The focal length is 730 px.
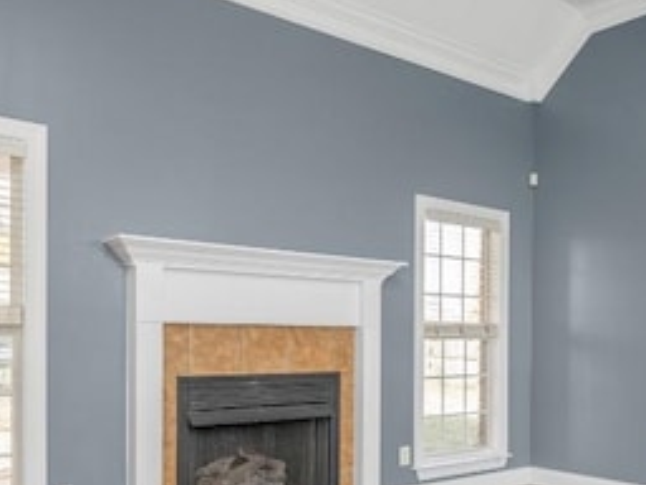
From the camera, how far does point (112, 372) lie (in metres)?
3.96

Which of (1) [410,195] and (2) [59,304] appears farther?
(1) [410,195]

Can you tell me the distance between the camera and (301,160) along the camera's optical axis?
4.75 metres

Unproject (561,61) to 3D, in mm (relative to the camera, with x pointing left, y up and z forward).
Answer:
(-1870, 1395, 5676)

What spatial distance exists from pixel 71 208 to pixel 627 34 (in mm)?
3848

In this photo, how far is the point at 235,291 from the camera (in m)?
4.29

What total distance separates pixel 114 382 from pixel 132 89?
1.51 metres

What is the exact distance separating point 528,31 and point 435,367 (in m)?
2.60

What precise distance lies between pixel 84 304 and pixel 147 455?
820 mm

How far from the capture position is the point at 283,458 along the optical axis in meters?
4.56

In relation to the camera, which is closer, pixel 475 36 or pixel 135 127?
pixel 135 127

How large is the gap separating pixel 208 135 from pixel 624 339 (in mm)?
3043

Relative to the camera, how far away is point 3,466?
3.69 m

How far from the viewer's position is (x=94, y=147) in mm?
4070

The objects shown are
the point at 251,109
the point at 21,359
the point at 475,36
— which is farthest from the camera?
the point at 475,36

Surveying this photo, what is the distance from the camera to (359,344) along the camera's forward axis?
185 inches

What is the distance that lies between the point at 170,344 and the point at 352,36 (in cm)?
232

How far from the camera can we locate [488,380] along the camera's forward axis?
18.0ft

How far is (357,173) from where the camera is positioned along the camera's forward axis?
4.97 metres

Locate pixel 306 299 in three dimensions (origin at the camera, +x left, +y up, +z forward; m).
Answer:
(0.08, -0.36, 4.51)

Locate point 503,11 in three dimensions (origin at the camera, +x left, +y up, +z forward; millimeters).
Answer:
(-1312, 1624, 5332)

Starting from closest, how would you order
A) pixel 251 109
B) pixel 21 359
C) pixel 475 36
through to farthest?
pixel 21 359 → pixel 251 109 → pixel 475 36
